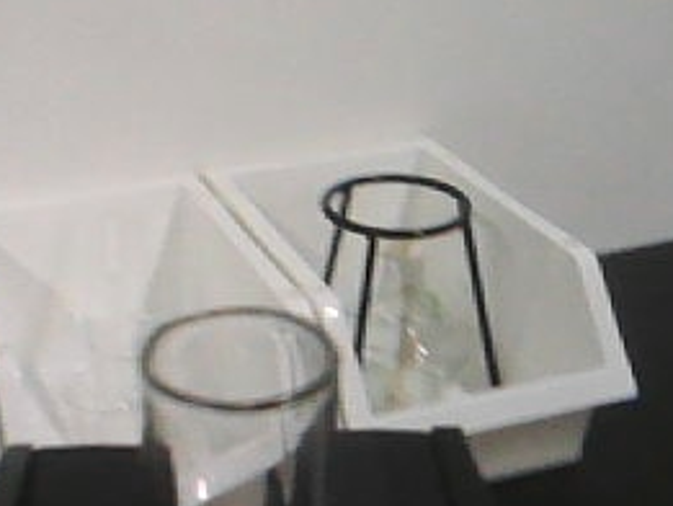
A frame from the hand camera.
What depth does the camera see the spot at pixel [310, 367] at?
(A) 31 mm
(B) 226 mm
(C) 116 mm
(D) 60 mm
C
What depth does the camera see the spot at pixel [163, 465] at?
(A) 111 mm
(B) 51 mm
A
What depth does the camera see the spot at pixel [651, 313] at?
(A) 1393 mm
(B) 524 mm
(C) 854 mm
C
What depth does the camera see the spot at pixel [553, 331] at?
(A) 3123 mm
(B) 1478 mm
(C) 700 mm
C
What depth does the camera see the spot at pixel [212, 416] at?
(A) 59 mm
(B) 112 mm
B
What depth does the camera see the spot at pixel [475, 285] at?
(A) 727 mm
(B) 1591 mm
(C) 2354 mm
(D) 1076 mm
A
